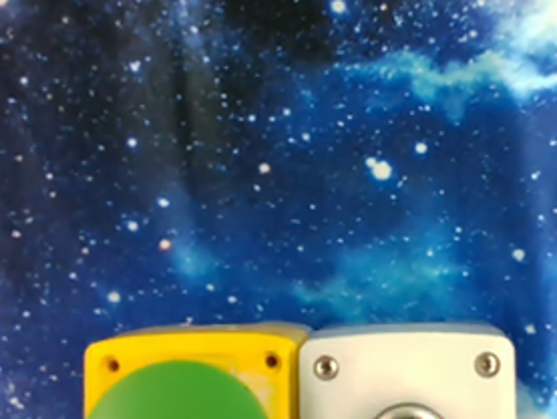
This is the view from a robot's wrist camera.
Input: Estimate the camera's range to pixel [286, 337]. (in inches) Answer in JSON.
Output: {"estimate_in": 12.3}
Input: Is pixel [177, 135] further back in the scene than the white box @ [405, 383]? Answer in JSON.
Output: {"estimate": true}
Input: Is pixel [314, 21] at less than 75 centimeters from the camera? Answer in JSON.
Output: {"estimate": true}
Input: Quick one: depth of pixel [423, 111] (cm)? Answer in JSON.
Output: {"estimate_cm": 36.2}
